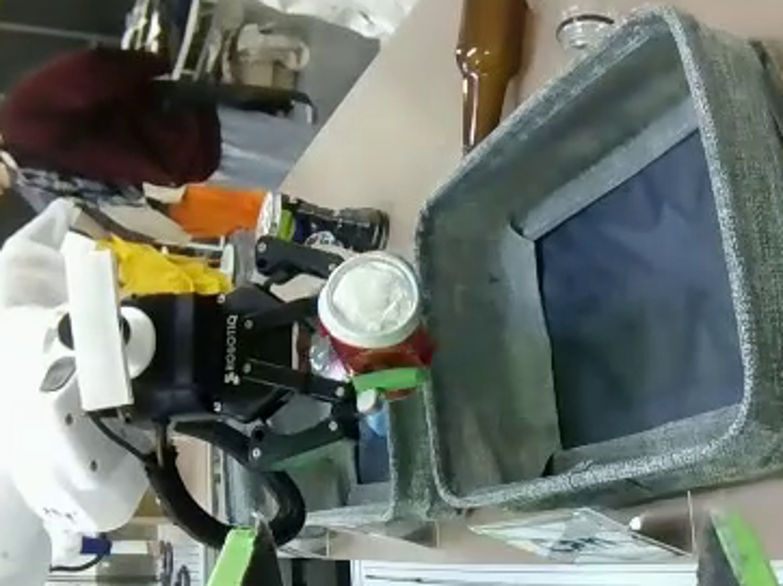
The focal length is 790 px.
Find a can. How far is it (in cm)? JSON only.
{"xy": [368, 301], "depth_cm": 36.9}
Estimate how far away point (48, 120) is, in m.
1.838
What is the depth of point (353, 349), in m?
0.372
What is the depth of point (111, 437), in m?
0.404
